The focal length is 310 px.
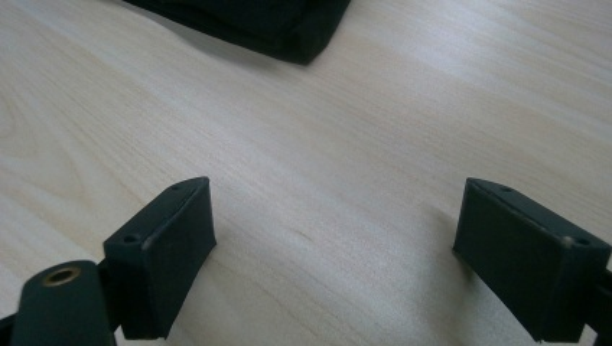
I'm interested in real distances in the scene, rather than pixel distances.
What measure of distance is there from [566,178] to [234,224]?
128mm

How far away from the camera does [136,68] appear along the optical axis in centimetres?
14.2

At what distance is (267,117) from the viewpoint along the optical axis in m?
0.130

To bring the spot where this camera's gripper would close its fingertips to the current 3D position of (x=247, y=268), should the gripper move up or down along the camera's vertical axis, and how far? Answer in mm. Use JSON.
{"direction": "down", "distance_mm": 23}

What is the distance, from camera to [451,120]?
0.132 m

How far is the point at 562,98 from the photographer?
5.45 inches

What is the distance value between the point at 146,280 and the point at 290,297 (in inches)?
2.00

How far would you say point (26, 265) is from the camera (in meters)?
0.103

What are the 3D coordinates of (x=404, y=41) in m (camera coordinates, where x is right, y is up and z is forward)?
(0.049, 0.065, 0.152)

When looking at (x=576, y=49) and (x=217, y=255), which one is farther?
(x=576, y=49)

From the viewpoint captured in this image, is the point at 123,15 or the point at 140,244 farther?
the point at 123,15

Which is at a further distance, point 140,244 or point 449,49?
point 449,49

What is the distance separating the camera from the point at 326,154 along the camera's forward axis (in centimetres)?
12.3

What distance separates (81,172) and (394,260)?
120 millimetres

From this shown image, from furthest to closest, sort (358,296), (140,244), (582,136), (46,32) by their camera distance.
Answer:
(46,32)
(582,136)
(358,296)
(140,244)

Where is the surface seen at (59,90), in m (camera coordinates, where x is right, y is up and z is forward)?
(-0.107, 0.037, 0.136)

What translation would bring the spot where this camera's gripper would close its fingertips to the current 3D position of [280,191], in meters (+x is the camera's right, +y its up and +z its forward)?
(-0.018, 0.002, 0.004)

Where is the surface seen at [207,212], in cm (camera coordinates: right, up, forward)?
(-2.7, -1.1, 8.7)

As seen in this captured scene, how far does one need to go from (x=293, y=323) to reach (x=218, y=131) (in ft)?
0.252

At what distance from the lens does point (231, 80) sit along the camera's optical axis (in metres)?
0.139

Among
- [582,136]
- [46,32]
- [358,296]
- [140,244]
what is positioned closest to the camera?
[140,244]

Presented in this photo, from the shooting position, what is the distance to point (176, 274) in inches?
2.80

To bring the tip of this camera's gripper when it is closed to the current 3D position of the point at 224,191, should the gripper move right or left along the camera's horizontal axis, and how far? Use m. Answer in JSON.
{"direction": "left", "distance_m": 0.039}

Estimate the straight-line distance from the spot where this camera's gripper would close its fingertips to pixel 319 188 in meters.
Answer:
0.007

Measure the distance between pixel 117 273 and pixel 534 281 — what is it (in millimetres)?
86

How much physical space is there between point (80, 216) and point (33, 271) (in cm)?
2.1

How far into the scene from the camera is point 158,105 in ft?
0.434
